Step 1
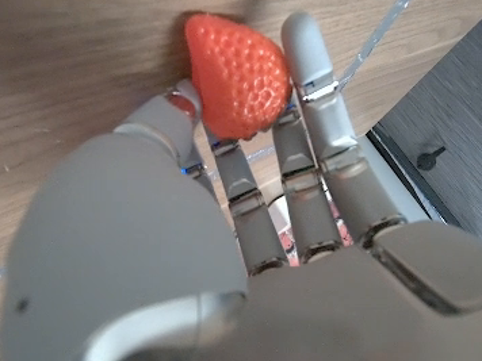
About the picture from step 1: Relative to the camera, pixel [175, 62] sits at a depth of 11.5cm.
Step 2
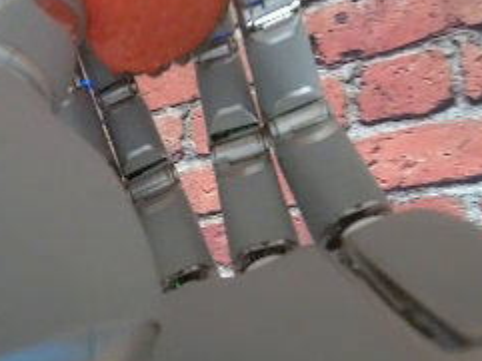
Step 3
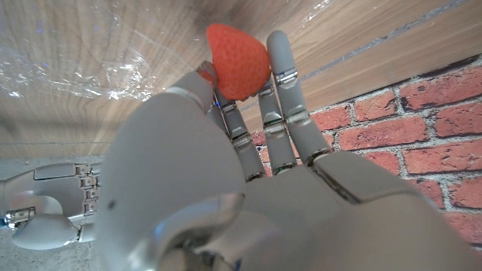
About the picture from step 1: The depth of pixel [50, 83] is 9.2cm.
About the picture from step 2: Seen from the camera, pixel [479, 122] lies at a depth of 50.0cm.
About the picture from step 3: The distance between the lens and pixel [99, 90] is 23.7cm.
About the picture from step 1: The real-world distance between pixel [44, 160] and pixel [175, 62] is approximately 6.1cm.
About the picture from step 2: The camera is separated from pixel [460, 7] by 49.3cm.
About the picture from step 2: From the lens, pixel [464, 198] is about 51.0cm away.
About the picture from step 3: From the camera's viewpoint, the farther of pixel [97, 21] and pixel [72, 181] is pixel [72, 181].
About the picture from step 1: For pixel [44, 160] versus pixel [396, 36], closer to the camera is pixel [44, 160].
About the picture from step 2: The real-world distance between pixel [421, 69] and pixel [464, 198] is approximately 12.8cm.
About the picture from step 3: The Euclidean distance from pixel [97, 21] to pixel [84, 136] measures 40.1cm.
